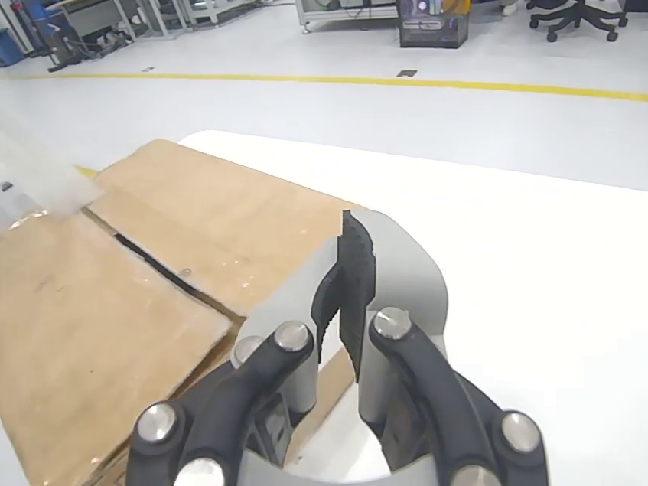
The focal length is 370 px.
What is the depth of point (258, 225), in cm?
27.8
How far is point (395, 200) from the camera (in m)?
0.526
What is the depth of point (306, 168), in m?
0.634
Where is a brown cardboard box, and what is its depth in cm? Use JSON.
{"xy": [79, 333], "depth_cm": 22.5}
